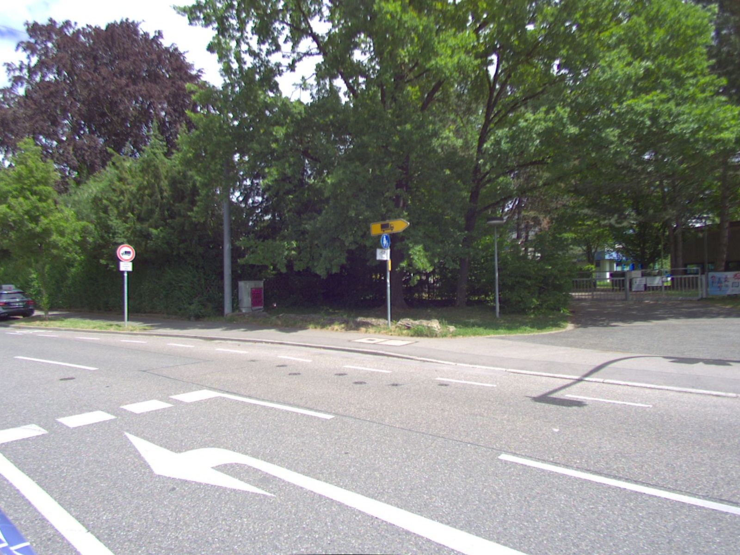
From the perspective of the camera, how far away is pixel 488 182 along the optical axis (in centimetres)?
1914

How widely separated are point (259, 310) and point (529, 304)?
428 inches

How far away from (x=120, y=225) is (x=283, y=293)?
7427mm

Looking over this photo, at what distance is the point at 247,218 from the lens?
19464mm

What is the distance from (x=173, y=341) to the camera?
13093mm

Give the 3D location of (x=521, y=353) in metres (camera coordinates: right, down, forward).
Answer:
(3.22, 1.57, 10.05)

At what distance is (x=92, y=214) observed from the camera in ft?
68.2

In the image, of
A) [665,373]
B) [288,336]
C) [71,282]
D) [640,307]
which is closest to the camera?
[665,373]

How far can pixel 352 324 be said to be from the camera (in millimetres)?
14479

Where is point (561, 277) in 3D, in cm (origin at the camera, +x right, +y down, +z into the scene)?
(702, -2, 1732)

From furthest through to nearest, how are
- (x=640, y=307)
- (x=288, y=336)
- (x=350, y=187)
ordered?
(x=640, y=307), (x=350, y=187), (x=288, y=336)

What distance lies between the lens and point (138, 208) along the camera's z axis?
63.2ft

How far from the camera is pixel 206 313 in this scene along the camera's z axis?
1815 centimetres

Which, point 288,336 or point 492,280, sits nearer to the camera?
point 288,336

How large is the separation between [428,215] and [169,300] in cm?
1127

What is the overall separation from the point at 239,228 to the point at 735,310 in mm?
19333

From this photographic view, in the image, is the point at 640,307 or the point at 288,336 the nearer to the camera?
the point at 288,336

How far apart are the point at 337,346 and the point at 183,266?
10421mm

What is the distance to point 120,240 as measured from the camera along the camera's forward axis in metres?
18.0

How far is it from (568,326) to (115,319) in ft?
60.9

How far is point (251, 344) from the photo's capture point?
12279 millimetres

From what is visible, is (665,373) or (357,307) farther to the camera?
(357,307)

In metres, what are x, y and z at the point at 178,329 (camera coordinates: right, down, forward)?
(-6.57, 1.74, 15.54)
